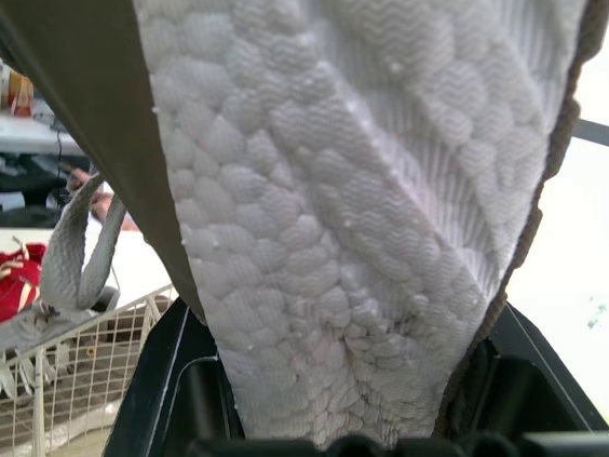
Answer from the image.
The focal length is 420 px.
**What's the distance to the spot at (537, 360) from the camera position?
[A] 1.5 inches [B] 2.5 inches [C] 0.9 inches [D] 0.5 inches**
[B] 2.5 inches

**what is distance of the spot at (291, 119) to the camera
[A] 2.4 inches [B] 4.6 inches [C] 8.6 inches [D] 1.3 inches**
[A] 2.4 inches

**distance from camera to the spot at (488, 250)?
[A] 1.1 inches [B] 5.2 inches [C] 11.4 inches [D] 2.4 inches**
[D] 2.4 inches

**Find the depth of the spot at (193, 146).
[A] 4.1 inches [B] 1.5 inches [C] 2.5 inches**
[C] 2.5 inches

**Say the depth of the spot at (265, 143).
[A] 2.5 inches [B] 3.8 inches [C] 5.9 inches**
[A] 2.5 inches

